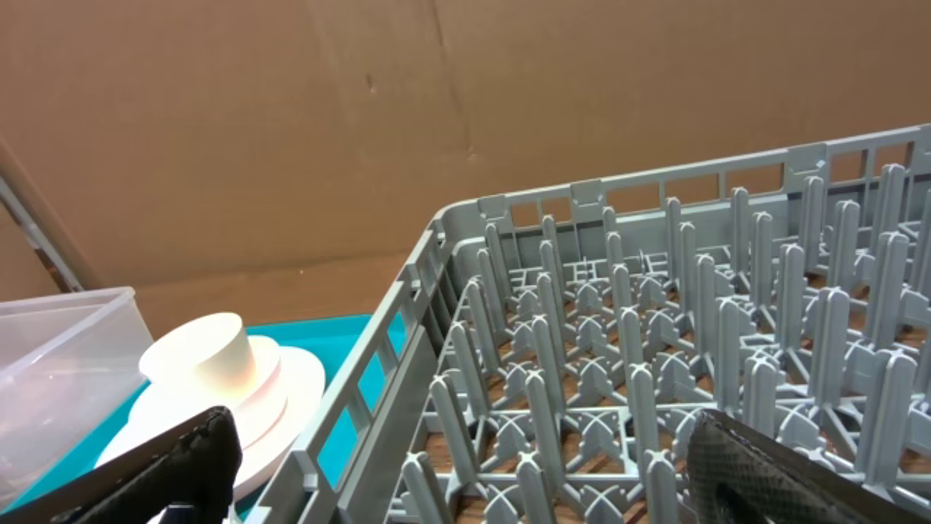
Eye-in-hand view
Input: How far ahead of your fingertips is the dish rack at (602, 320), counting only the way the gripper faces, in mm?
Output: 274
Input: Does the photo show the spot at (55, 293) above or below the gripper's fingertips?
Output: above
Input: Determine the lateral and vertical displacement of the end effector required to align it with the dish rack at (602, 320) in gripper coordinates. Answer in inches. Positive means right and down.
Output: [5, 6]
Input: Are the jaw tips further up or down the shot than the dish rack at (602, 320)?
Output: down
